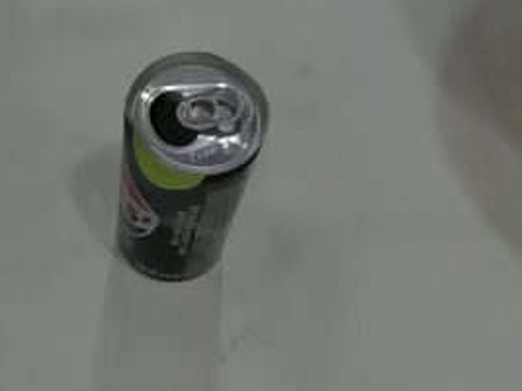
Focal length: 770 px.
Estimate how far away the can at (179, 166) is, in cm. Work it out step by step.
True span ≈ 4.9 cm
Opposite edges: (121, 163), (250, 170)
Apparent span = √((250 - 121)² + (170 - 163)²) = 129 px
Distance = focal length × true span / apparent span = 770 × 4.9 / 129 = 29.2 cm
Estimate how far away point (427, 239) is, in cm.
38.0
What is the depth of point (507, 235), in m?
0.39
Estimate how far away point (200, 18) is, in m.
0.41
